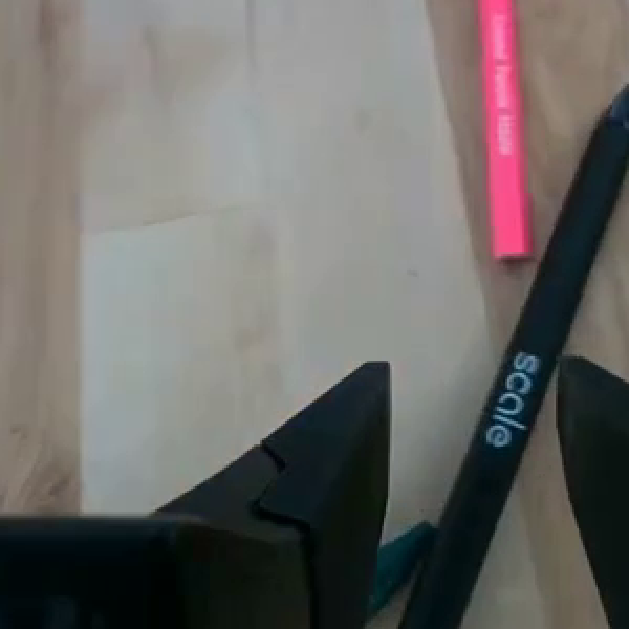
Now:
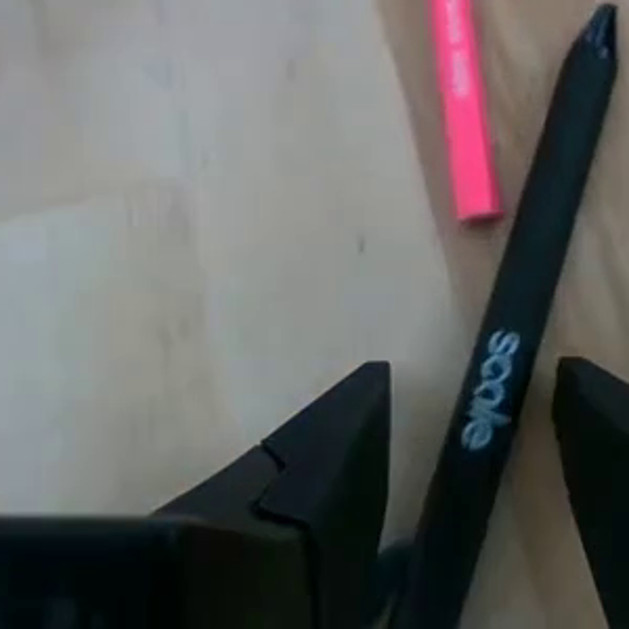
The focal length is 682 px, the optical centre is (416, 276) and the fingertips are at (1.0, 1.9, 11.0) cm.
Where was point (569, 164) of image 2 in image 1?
[591, 216]
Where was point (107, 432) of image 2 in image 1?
[190, 419]
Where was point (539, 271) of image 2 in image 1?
[560, 304]
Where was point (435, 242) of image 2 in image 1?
[473, 277]
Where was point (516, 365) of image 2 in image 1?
[535, 382]
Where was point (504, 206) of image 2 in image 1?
[534, 249]
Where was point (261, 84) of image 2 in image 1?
[334, 133]
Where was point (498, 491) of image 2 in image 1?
[512, 486]
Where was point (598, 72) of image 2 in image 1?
[621, 141]
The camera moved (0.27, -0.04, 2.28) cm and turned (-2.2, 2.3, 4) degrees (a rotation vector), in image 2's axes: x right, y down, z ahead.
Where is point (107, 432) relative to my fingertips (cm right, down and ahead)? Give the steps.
Same point in image 1: (190, 419)
Lens distortion: small
Without the rotation = (190, 419) rotated by (2.2, -2.3, -4) degrees = (171, 410)
Shift in x = 171 - 107 = 64 px
Pixels from centre = 171 - 416 = -245 px
Depth = (focal length · move right - pixels from centre · move ahead) / shift = (682 · 0.27 - (-245) · 2.28) / 64 = (184.14 - (-558.6)) / 64 = 742.74 / 64 = 11.6 cm
Right of the camera = (x - centre x) · depth / focal length = (107 - 416) · 11.6 / 682 = -5.3 cm
Down from the camera = (y - centre y) · depth / focal length = (432 - 276) · 11.6 / 682 = 2.7 cm
Offset = (right, down, depth) - fingertips = (-5.3, 2.7, 11.6) - (1.0, 1.9, 11.0) = (-6.3, 0.8, 0.6) cm
Between the fingers? no
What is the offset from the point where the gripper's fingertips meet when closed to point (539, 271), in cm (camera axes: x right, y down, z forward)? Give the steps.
Same point in image 1: (560, 304)
Lens distortion: small
Without the rotation = (560, 304) rotated by (2.2, -2.3, -4) degrees = (532, 269)
Shift in x = 532 - 539 = -7 px, too small to triangulate
Depth ≈ 11.0 cm
Right of the camera = (x - centre x) · depth / focal length = (539 - 416) · 11.0 / 682 = 2.0 cm
Down from the camera = (y - centre y) · depth / focal length = (271 - 276) · 11.0 / 682 = -0.1 cm
Offset = (right, down, depth) - fingertips = (2.0, -0.1, 11.0) - (1.0, 1.9, 11.0) = (1.0, -2.0, 0.0) cm
Between the fingers? no
